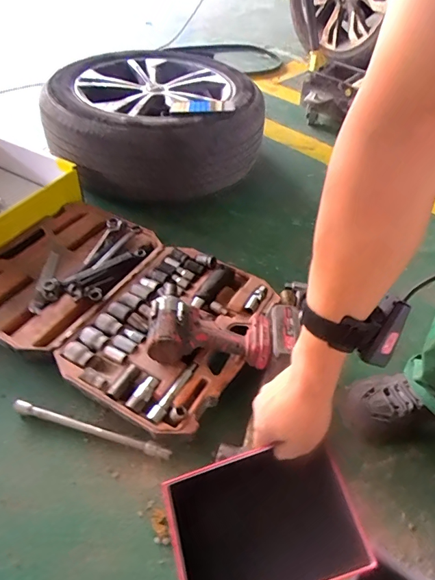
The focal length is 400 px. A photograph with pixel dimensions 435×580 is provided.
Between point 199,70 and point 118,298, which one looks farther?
point 199,70

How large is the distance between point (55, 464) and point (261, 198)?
93.1cm

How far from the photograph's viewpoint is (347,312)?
0.36 metres

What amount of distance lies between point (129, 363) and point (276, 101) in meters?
1.41

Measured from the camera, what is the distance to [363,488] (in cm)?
62.2

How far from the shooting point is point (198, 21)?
7.068ft

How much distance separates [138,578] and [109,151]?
844mm

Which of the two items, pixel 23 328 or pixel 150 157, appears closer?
pixel 23 328

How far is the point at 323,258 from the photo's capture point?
1.120 feet

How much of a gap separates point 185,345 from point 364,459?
0.35 m

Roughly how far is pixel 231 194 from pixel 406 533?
0.91 m

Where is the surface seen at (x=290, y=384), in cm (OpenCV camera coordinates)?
(7.5, 9.7, 41.3)

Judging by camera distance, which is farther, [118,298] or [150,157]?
[150,157]

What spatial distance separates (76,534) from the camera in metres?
0.57

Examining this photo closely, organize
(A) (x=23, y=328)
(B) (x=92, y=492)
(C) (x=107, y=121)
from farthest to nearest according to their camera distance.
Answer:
1. (C) (x=107, y=121)
2. (A) (x=23, y=328)
3. (B) (x=92, y=492)

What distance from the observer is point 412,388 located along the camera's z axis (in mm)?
670

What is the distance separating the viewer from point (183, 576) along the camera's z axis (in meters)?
0.43

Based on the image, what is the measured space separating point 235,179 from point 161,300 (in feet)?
1.89

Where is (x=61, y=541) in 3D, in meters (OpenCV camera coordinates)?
(-0.217, 0.351, 0.562)

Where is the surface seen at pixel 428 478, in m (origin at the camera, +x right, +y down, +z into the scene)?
(0.342, 0.306, 0.642)

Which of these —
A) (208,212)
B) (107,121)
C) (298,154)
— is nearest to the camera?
(107,121)

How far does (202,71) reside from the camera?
1235 millimetres

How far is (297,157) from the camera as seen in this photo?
1348 mm
